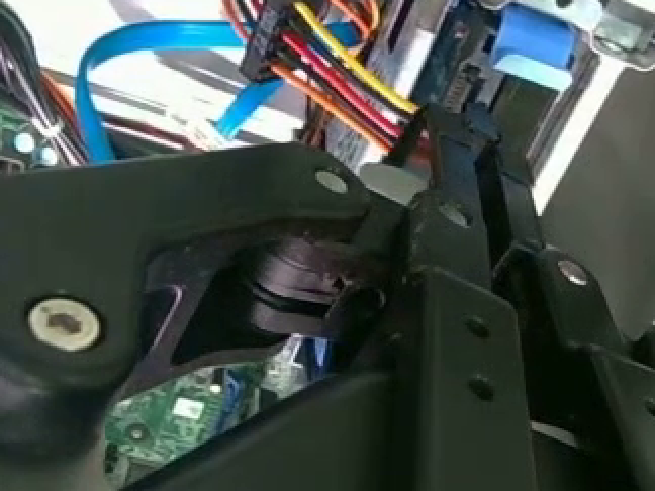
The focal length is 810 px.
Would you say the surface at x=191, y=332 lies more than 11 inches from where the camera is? No
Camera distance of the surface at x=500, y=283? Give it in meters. 0.129
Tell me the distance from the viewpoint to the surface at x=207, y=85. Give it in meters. 0.335
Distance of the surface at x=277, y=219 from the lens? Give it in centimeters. 10.0
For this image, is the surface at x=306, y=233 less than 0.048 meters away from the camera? No
